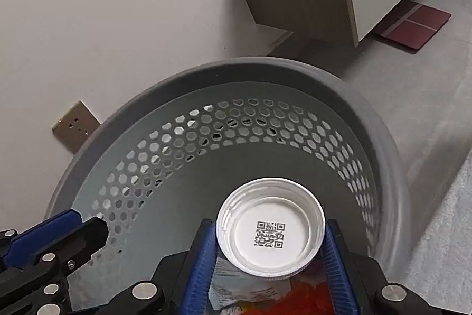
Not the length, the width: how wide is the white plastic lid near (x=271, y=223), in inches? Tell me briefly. Maybe 1.6 inches.
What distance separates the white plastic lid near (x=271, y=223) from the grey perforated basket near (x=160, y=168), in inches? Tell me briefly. Somewhere around 8.5 inches.
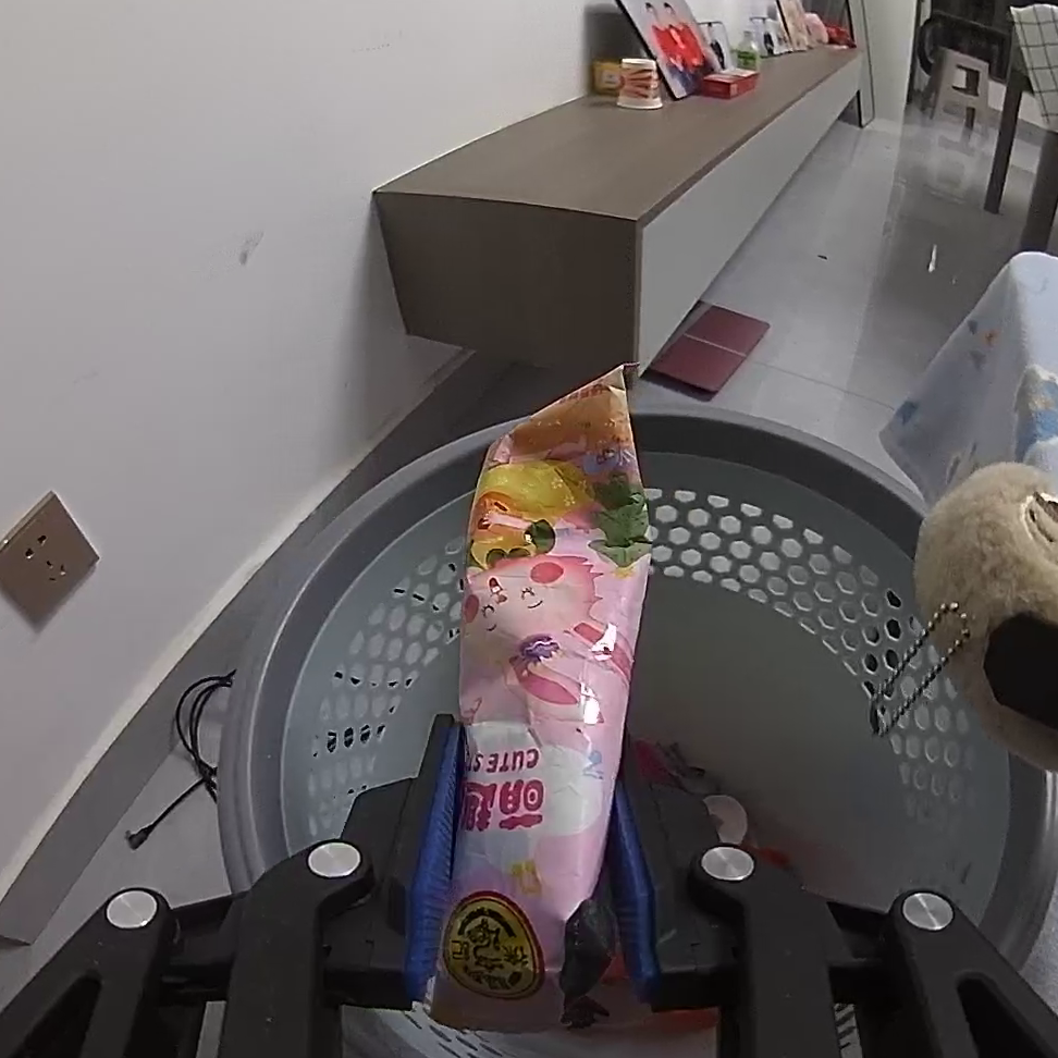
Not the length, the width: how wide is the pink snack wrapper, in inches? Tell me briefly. Maybe 1.1 inches.
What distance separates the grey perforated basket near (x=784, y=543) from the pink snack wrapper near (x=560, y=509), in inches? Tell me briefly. Somewhere around 6.9 inches.
